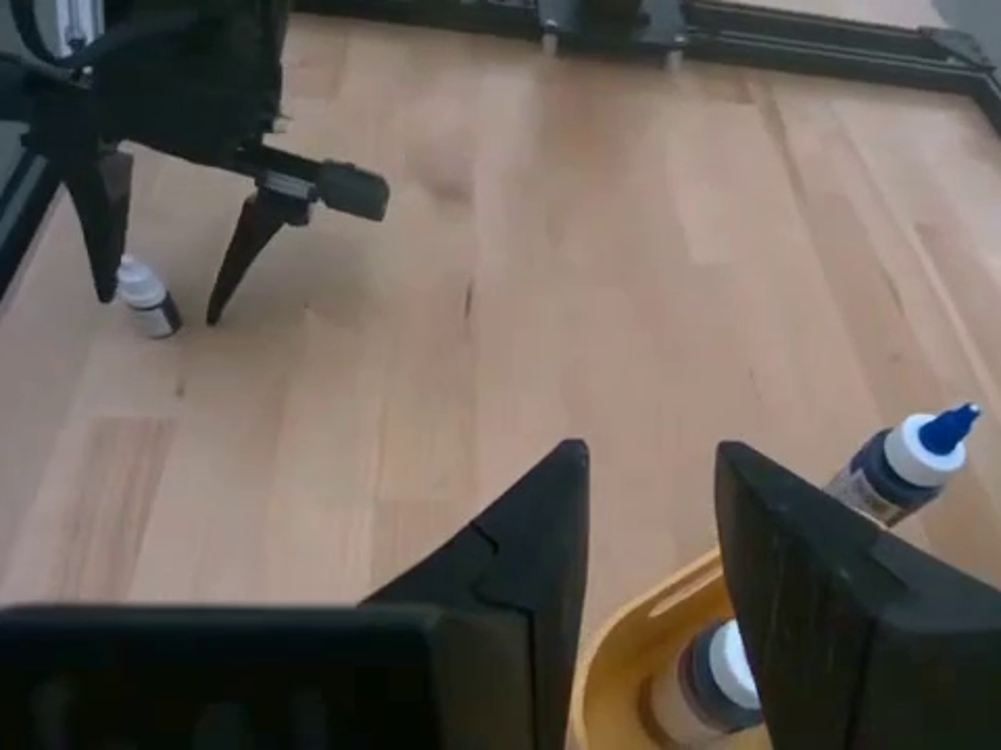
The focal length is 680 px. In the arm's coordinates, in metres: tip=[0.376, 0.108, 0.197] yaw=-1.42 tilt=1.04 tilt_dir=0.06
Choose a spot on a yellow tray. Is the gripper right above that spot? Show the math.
Yellow tray: at (660, 621)
Going straight down, the gripper lands at: (530, 742)
Gap right in the picture ≈ 0.043 m
Gap up in the picture ≈ 0.035 m
Picture right, in the arm's axes = (cos(yaw), sin(yaw)) = (cos(-1.42), sin(-1.42)) = (0.150, -0.989)
Picture up, in the arm's axes = (-sin(yaw), cos(yaw)) = (0.989, 0.150)
Move = gap right × picture right + gap up × picture up = 0.043 × (0.150, -0.989) + 0.035 × (0.989, 0.150) = (0.041, -0.037) m
New position = tip + move = (0.376, 0.108) + (0.041, -0.037) = (0.417, 0.071) m
Length of the move = √(0.041² + (-0.037)²) = 0.055 m
Lined up (within 0.02 m)? 0.055 ≥ 0.02, so no
